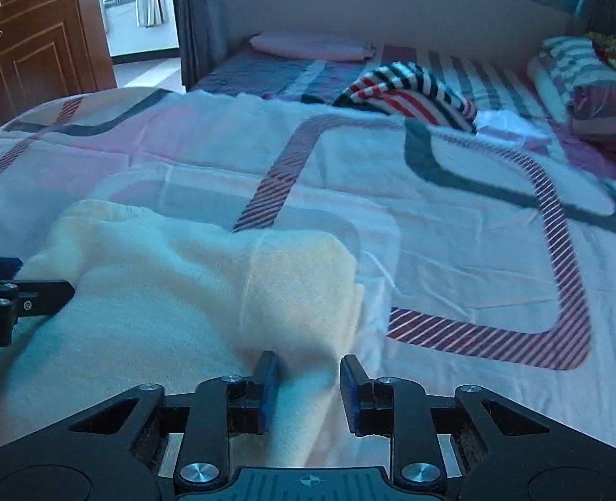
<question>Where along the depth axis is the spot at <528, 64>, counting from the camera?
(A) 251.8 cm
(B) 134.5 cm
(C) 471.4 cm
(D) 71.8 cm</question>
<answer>(B) 134.5 cm</answer>
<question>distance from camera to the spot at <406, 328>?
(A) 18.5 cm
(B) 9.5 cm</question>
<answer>(A) 18.5 cm</answer>
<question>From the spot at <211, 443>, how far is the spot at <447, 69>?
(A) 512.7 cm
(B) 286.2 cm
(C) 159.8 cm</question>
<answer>(C) 159.8 cm</answer>
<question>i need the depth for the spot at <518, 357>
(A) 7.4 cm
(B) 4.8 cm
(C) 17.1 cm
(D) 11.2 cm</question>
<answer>(C) 17.1 cm</answer>
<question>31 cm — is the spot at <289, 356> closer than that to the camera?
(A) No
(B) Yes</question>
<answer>(B) Yes</answer>
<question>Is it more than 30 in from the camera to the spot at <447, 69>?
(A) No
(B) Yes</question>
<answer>(B) Yes</answer>
